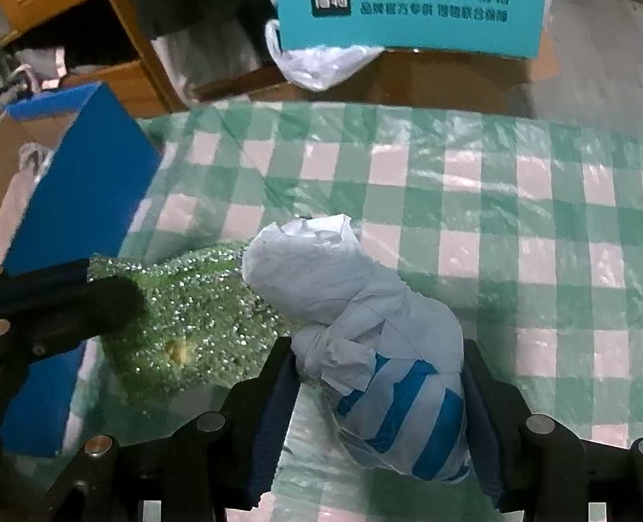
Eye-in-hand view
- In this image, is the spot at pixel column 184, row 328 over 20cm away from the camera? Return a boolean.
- False
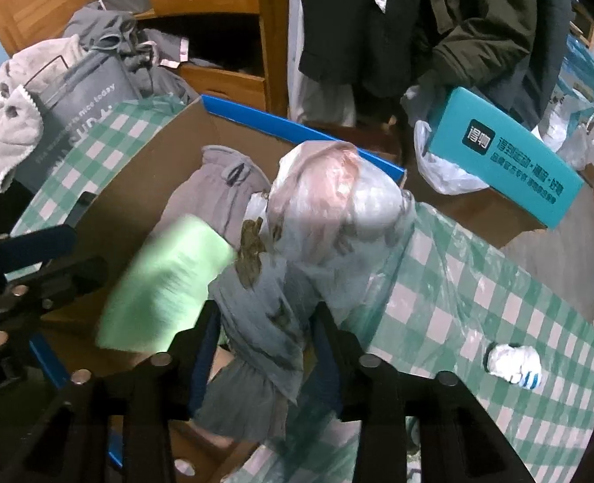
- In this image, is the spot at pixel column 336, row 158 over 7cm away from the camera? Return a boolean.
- True
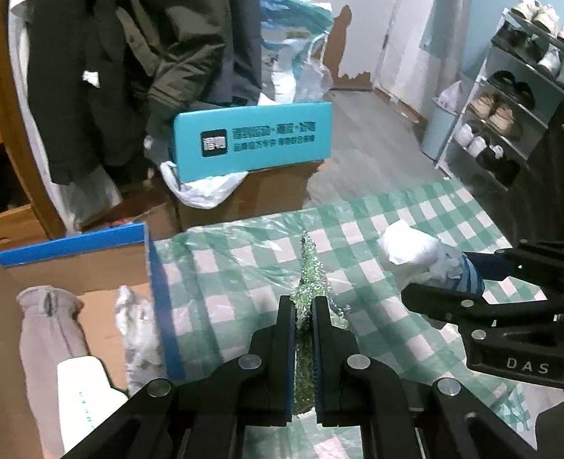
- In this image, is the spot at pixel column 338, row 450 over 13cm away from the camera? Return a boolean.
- True
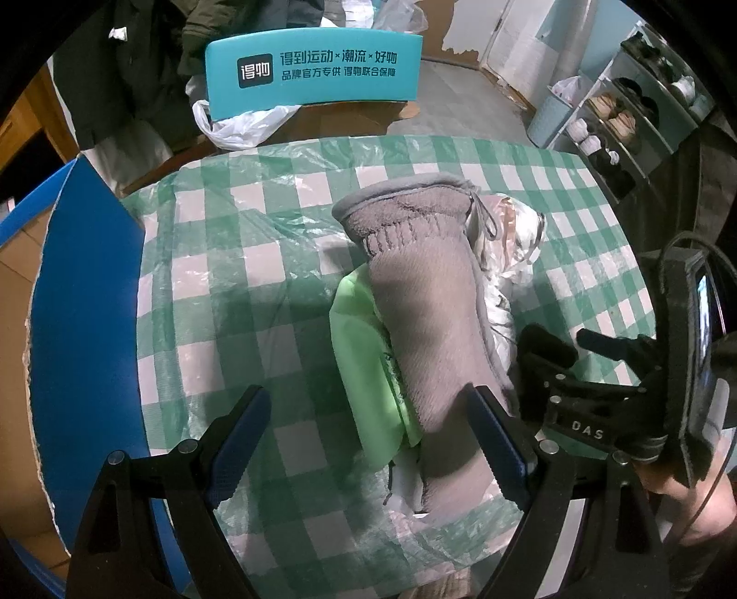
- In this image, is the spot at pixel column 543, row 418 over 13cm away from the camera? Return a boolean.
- True
